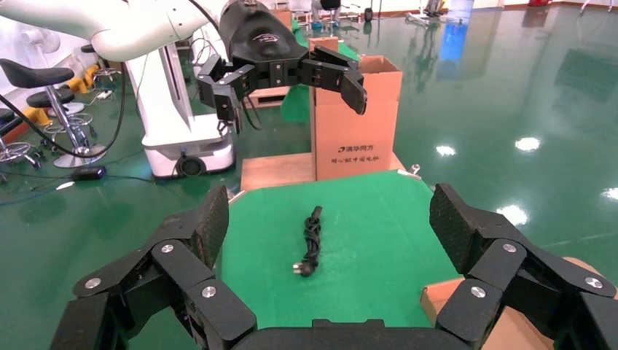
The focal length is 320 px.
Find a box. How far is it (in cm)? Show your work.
Location: (353, 138)
Edge pixels: (312, 119), (396, 115)
Span in the image = √((396 - 312)² + (119 - 115)²) = 84 px
True span ≈ 42.6 cm
Depth = focal length × true span / span in the image = 320 × 42.6 / 84 = 162.3 cm
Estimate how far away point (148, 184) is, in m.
2.30
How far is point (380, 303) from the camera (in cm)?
63.3
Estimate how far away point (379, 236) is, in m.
0.79
